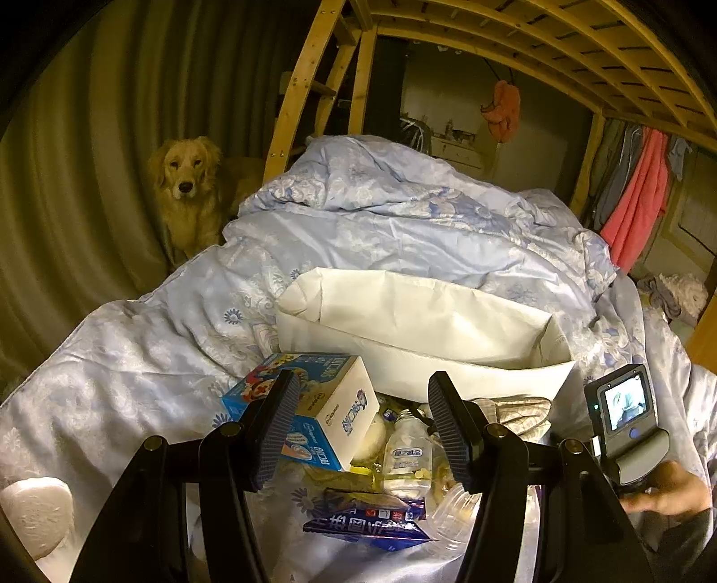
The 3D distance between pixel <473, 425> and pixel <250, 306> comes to 13.6 in.
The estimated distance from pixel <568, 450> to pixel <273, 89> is 99.5 in.
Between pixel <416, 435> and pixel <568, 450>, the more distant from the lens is pixel <416, 435>.
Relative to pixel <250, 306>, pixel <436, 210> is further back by 9.1 in.
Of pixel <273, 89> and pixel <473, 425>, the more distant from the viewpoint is pixel <273, 89>.
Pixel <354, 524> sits 4.9 in from the camera.
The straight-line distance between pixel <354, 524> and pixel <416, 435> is 5.0 in.
